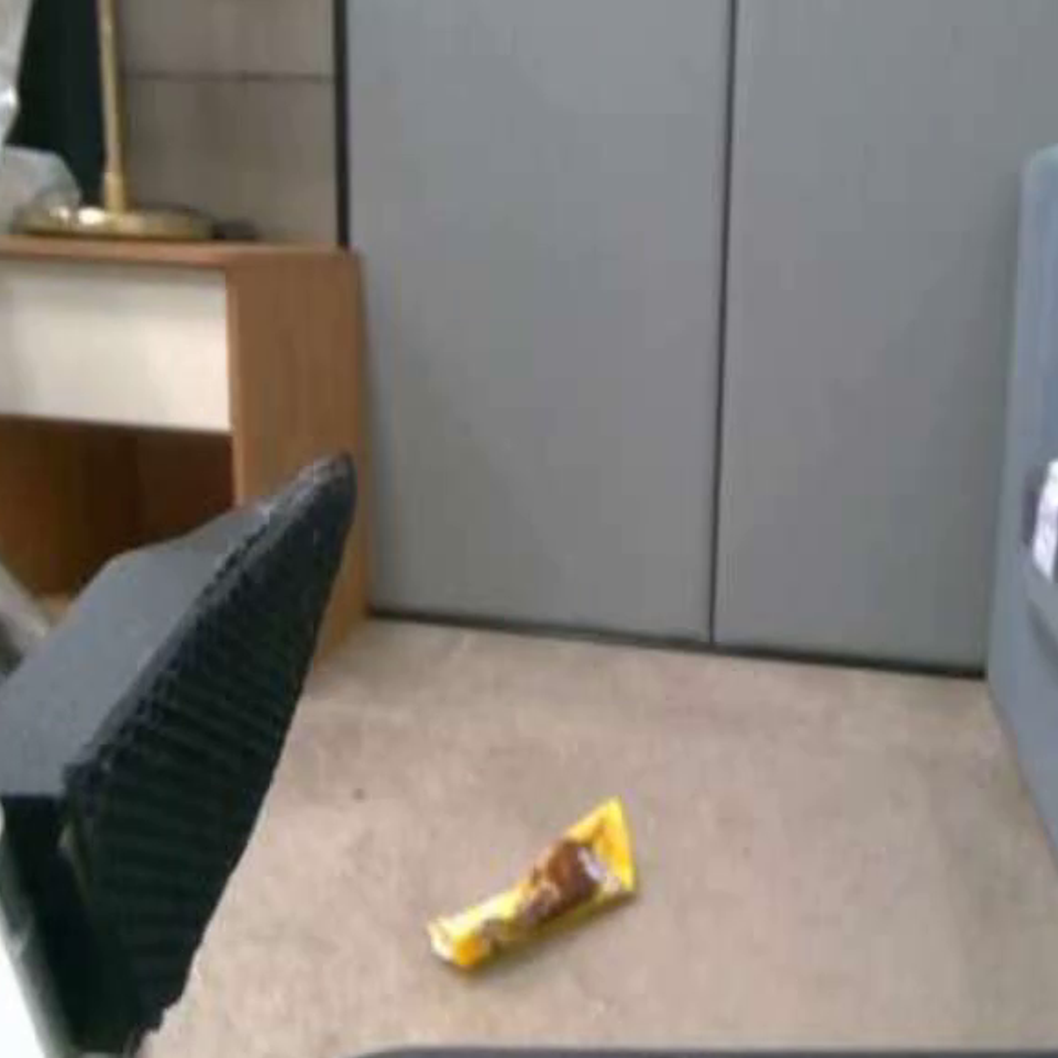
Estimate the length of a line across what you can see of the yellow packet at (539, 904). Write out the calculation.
Physical size: about 19.5 cm
Edges: (452, 967), (634, 838)
Size in pixels = sqrt((634 - 452)^2 + (967 - 838)^2) = 223 px
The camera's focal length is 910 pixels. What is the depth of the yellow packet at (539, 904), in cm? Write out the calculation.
Depth = focal length * physical size / size in pixels = 910 * 19.5 / 223 = 79.6 cm
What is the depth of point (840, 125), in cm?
122.0
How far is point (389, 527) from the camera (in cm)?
142.6
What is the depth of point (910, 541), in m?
1.309
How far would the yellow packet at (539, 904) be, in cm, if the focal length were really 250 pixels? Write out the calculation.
Depth = focal length * physical size / size in pixels = 250 * 19.5 / 223 = 21.9 cm
